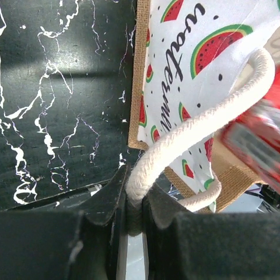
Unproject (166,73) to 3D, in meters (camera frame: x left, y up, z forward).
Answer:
(-0.024, 0.061, 0.210)

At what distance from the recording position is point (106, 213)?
0.240 feet

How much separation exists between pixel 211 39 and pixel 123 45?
4.53 inches

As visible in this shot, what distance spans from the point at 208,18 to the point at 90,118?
0.166m

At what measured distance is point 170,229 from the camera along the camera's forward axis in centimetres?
3.4

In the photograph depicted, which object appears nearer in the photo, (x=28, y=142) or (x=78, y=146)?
(x=28, y=142)

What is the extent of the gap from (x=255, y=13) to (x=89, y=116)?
192 millimetres

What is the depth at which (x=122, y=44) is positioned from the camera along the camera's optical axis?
0.794 feet

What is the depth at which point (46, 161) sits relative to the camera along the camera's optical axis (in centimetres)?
27.2

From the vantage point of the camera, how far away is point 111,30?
229 millimetres

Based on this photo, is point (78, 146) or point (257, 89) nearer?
point (257, 89)

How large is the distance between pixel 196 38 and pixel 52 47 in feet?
0.428

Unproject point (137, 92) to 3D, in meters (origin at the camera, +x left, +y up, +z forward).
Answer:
(0.003, 0.057, 0.277)

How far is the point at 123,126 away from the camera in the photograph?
30.3 centimetres

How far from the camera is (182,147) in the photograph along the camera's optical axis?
0.091 metres

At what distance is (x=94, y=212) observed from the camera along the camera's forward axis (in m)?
0.073

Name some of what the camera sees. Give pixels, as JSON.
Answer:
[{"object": "cream-white rope handle", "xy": [206, 116]}]

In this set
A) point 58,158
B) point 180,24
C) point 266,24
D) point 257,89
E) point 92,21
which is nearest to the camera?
point 257,89
